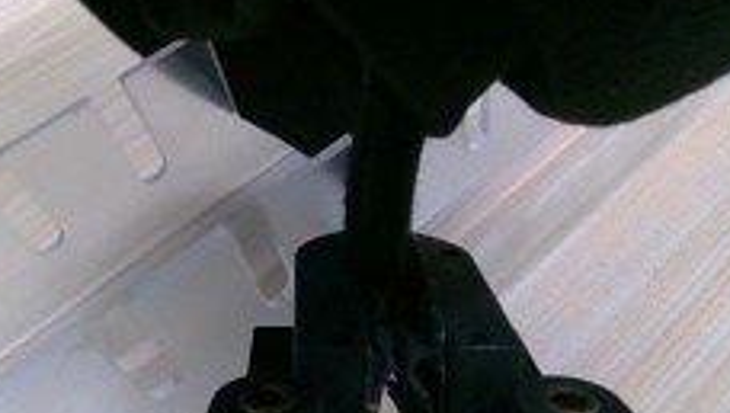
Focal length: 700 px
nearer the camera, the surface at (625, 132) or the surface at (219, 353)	The surface at (219, 353)
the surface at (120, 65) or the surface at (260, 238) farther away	The surface at (120, 65)
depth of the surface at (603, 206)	24 cm
